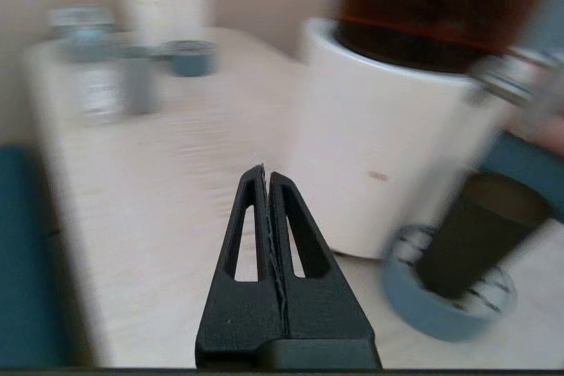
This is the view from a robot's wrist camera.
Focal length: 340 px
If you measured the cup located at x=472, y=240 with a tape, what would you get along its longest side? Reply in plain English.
Around 0.135 m, longest side.

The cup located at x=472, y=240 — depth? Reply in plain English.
About 0.309 m.

